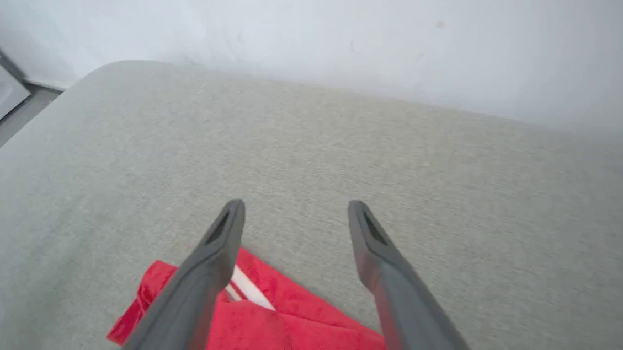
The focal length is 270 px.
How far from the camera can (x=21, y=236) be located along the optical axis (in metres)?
0.276

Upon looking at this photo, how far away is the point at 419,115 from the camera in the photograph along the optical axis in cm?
33.7

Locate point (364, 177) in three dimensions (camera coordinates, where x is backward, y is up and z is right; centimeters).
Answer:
(-27.6, -0.2, 5.2)

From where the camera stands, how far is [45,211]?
29.2 centimetres

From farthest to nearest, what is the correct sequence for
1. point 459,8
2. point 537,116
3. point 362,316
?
1. point 537,116
2. point 459,8
3. point 362,316

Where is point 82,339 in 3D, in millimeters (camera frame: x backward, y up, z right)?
(-215, -141, -195)

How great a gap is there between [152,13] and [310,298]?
68.5cm

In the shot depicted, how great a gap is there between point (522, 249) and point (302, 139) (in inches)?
8.92

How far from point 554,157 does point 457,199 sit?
4.92 inches

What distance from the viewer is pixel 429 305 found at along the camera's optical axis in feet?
0.221

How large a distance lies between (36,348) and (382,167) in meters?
0.360

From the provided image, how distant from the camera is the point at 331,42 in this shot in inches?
17.97

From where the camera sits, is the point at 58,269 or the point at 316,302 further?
the point at 58,269

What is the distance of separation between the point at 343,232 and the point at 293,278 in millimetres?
58

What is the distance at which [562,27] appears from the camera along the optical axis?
31.7 centimetres

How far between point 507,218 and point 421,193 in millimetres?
71

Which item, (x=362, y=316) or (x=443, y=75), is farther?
(x=443, y=75)

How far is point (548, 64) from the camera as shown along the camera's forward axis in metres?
0.354

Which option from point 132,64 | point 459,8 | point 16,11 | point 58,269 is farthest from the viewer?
point 16,11

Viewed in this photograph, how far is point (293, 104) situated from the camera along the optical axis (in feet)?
1.202

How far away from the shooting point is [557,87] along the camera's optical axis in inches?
14.62

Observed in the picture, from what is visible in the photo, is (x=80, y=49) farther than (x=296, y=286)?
Yes

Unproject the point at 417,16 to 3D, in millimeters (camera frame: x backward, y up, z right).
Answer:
(-372, 216, 143)
